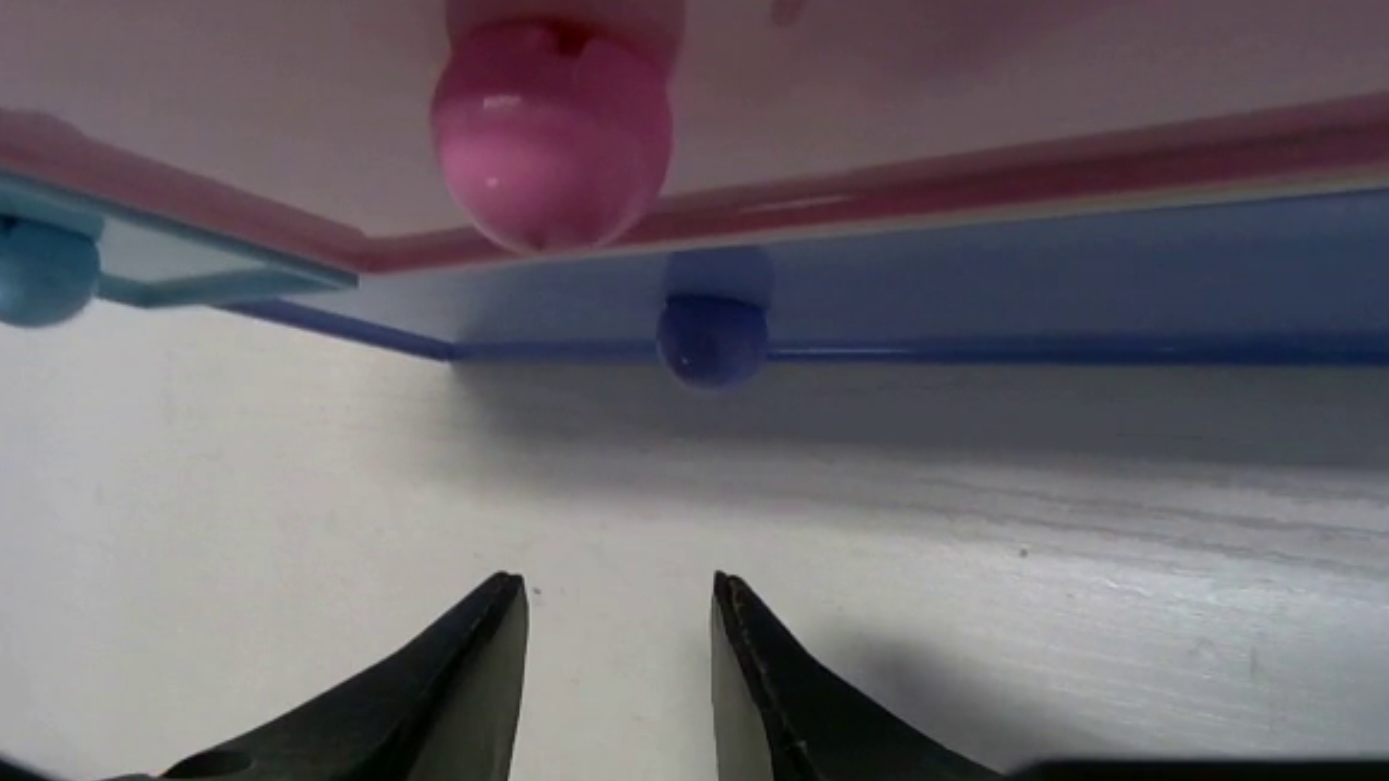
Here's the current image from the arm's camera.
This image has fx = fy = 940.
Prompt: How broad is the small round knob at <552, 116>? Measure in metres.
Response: 0.018 m.

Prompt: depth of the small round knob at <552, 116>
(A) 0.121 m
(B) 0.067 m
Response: (B) 0.067 m

